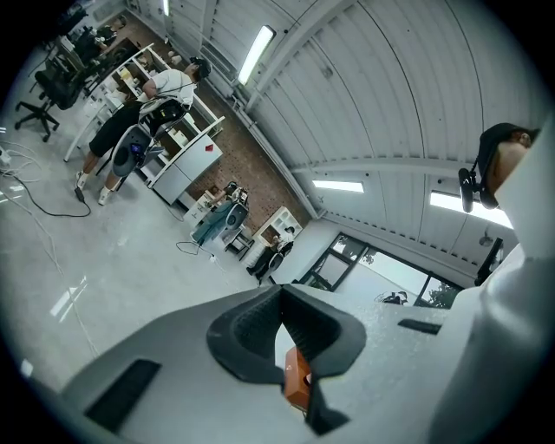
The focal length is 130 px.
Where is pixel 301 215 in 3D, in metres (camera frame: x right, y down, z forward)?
(0.798, -0.202, 4.605)

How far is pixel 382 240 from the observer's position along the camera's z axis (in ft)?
8.951

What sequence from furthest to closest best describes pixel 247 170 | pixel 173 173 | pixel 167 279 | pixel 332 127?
1. pixel 247 170
2. pixel 173 173
3. pixel 332 127
4. pixel 167 279

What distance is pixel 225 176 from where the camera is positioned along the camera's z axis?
3.187 meters

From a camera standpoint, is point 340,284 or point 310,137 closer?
point 310,137

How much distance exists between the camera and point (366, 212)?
285.6 centimetres

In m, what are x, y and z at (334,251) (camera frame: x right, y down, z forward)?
(1.697, 0.920, 3.783)

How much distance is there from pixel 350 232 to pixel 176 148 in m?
5.169

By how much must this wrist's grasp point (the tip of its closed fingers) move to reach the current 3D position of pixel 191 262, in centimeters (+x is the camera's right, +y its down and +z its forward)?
(-123.0, 52.2, 147.1)

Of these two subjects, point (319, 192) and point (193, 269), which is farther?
point (319, 192)

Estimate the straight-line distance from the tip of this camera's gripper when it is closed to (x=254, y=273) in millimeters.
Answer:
3444

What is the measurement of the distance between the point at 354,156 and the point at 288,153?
1976 millimetres

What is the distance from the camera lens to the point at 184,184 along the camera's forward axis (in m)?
2.283

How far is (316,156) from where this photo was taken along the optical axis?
2.745 meters

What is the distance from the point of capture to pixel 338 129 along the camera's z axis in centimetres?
181.4

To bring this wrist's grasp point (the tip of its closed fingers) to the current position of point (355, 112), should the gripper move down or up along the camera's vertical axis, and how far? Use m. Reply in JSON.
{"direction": "up", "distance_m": 1.595}

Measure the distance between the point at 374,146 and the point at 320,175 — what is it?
168.5 centimetres

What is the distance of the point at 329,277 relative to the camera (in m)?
3.351

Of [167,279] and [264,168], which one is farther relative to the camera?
[264,168]

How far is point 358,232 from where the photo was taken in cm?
339.4

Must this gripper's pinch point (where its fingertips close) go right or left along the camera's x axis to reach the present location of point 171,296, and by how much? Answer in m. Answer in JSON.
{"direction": "left", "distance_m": 0.983}

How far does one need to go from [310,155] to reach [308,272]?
327.5 cm

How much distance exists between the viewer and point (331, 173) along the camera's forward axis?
9.228ft

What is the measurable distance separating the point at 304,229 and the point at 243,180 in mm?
2700

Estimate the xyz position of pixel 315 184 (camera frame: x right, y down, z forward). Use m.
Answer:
(0.860, -0.877, 2.979)

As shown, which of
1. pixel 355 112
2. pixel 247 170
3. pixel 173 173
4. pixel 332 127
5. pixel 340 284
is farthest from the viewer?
pixel 247 170

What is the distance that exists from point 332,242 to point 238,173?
3.488 meters
